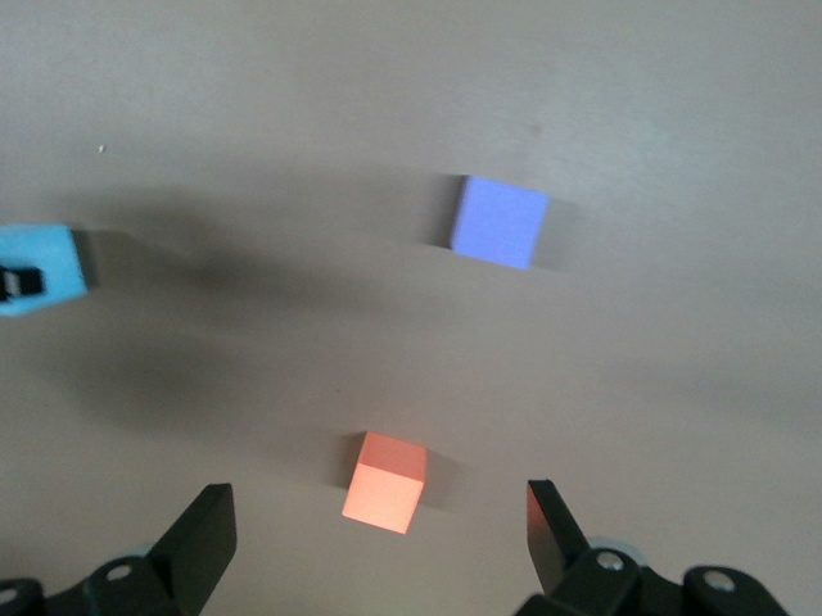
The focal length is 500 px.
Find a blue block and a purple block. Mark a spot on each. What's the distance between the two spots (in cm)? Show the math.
Blue block: pixel (44, 263), depth: about 40.6 cm
Purple block: pixel (498, 220), depth: about 37.9 cm
Offset across the image: about 37.1 cm
Depth offset = 40.6 - 37.9 = 2.7 cm
Total distance = sqrt(offset across the image^2 + depth offset^2) = sqrt(37.1^2 + 2.7^2) = 37.2 cm
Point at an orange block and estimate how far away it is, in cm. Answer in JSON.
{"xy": [385, 479], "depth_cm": 44.8}
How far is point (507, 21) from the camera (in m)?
0.392
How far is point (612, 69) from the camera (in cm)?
39.7
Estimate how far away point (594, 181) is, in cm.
42.2
